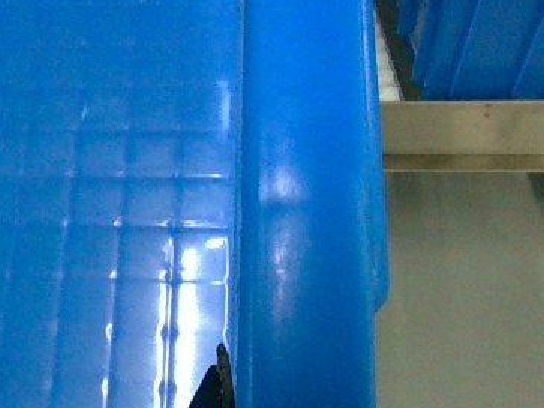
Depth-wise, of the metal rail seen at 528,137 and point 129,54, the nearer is point 129,54.
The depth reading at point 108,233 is 23.7 centimeters.
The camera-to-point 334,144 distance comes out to 7.6 centimeters.
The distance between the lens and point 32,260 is 22.9 centimeters.
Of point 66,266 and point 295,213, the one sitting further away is point 66,266.
